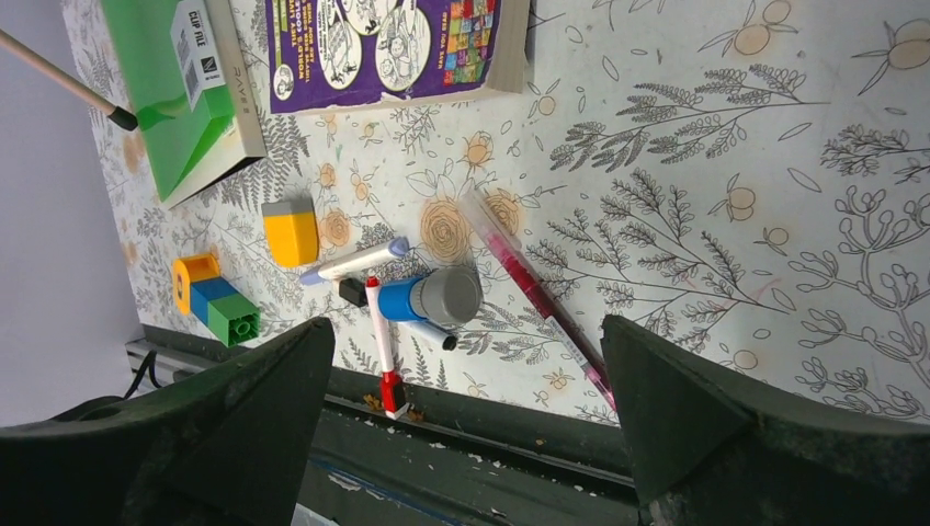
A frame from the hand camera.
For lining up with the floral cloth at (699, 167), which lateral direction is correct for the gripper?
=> Right.
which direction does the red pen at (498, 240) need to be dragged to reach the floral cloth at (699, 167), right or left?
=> Right.
